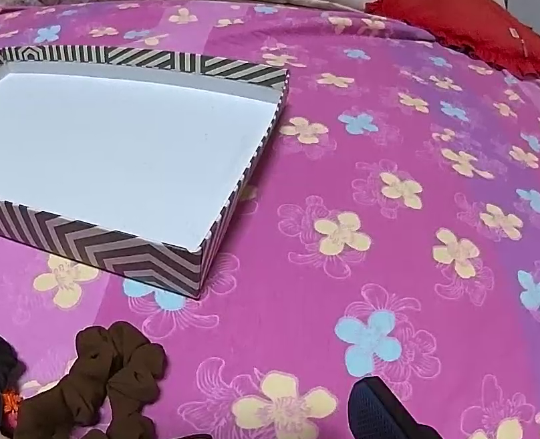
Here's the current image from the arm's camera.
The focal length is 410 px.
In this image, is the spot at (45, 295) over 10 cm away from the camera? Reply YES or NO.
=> YES
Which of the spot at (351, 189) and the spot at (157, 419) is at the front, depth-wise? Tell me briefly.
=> Should be the spot at (157, 419).
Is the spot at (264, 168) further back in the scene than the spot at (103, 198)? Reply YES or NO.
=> YES
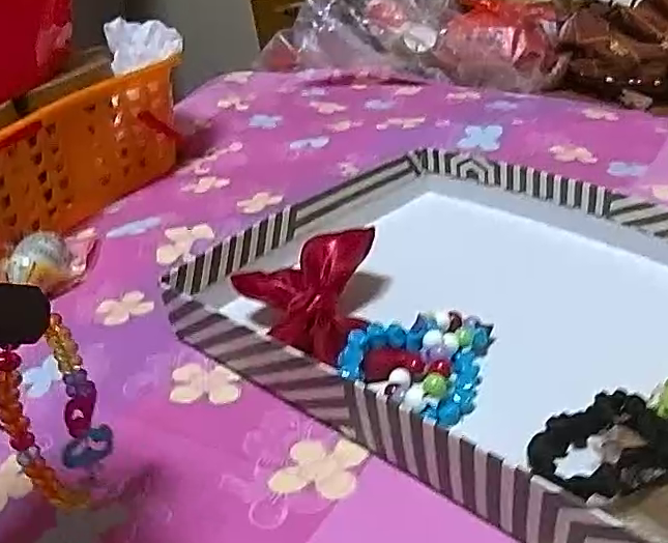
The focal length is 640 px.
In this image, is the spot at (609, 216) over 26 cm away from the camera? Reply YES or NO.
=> YES
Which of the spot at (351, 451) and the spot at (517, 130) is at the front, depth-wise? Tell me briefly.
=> Should be the spot at (351, 451).
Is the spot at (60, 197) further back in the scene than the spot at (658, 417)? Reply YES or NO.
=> YES
